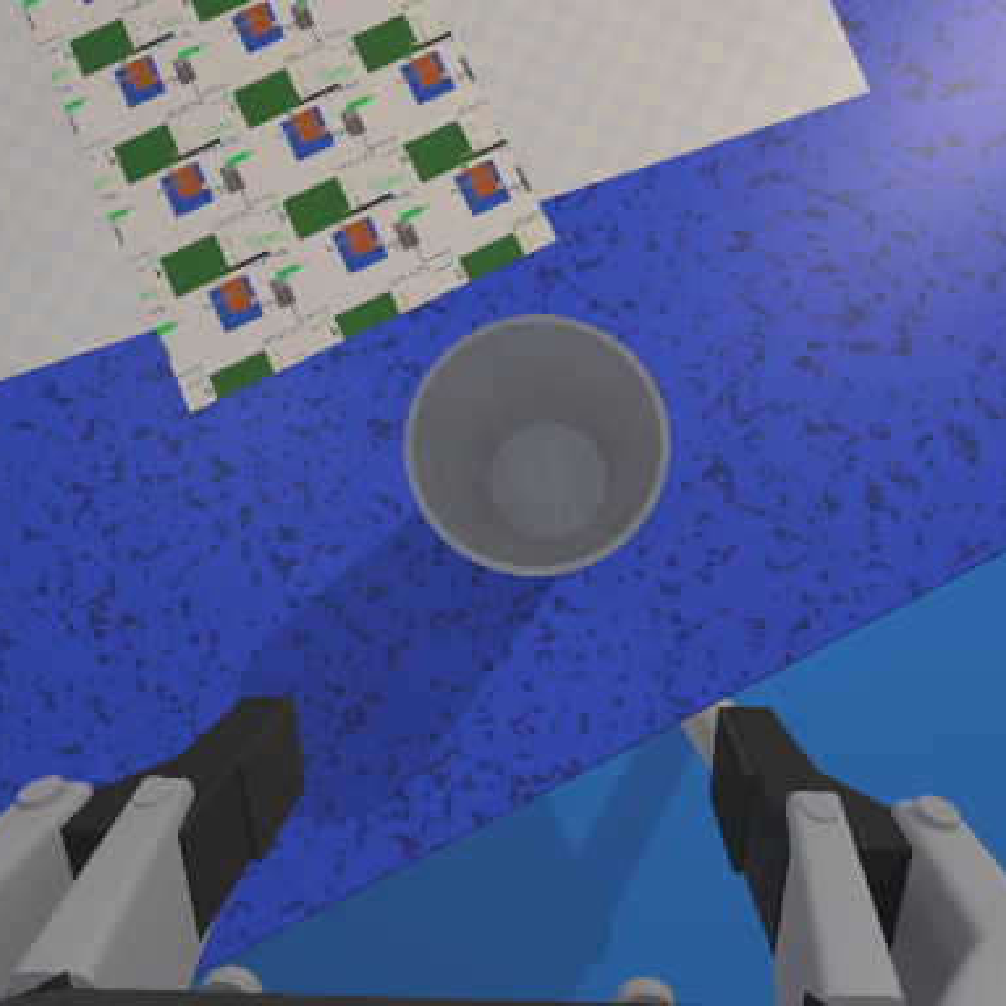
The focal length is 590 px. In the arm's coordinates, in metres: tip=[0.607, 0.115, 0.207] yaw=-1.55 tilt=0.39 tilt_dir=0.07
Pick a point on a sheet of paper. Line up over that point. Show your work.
Sheet of paper: pixel (284, 168)
Going straight down, the gripper lands at: (550, 633)
Gap right in the picture ~ -0.147 m
Gap up in the picture ~ 0.243 m
Picture right, in the arm's axes = (cos(yaw), sin(yaw)) = (cos(-1.55), sin(-1.55)) = (0.021, -1.000)
Picture up, in the arm's axes = (-sin(yaw), cos(yaw)) = (1.000, 0.021)
Move = gap right * picture right + gap up * picture up = -0.147 * (0.021, -1.000) + 0.243 * (1.000, 0.021) = (0.240, 0.152) m
New position = tip + move = (0.607, 0.115) + (0.240, 0.152) = (0.847, 0.267) m
Distance to move = sqrt(0.240**2 + 0.152**2) = 0.284 m
Lined up to begin with (within 0.02 m)? 0.284 >= 0.02, so no
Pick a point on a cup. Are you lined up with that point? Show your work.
Cup: pixel (538, 446)
Going straight down, the gripper lands at: (550, 633)
Gap right in the picture ~ -0.007 m
Gap up in the picture ~ 0.091 m
Picture right, in the arm's axes = (cos(yaw), sin(yaw)) = (cos(-1.55), sin(-1.55)) = (0.021, -1.000)
Picture up, in the arm's axes = (-sin(yaw), cos(yaw)) = (1.000, 0.021)
Move = gap right * picture right + gap up * picture up = -0.007 * (0.021, -1.000) + 0.091 * (1.000, 0.021) = (0.091, 0.009) m
New position = tip + move = (0.607, 0.115) + (0.091, 0.009) = (0.698, 0.124) m
Distance to move = sqrt(0.091**2 + 0.009**2) = 0.091 m
Lined up (within 0.02 m)? 0.091 >= 0.02, so no
